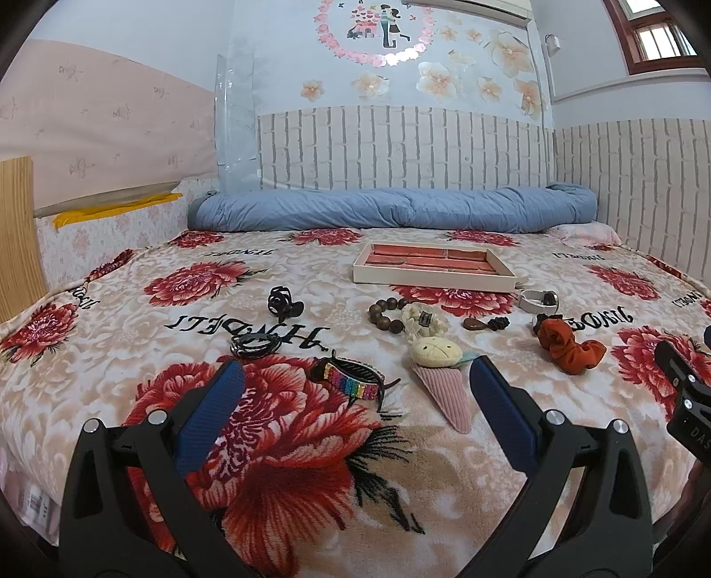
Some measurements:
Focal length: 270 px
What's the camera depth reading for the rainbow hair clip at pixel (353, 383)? About 25.2 centimetres.
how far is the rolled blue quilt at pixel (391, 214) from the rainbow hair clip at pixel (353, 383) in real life About 91.3 centimetres.
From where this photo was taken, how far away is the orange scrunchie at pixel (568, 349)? About 24.5 centimetres.
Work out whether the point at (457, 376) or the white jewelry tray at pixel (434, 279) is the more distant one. The white jewelry tray at pixel (434, 279).
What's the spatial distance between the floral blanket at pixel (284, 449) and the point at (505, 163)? About 172.2 centimetres.
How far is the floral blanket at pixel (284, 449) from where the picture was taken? About 18.3 centimetres.
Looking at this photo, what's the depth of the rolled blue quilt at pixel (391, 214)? About 107.4 centimetres.
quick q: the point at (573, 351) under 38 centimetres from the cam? Yes.
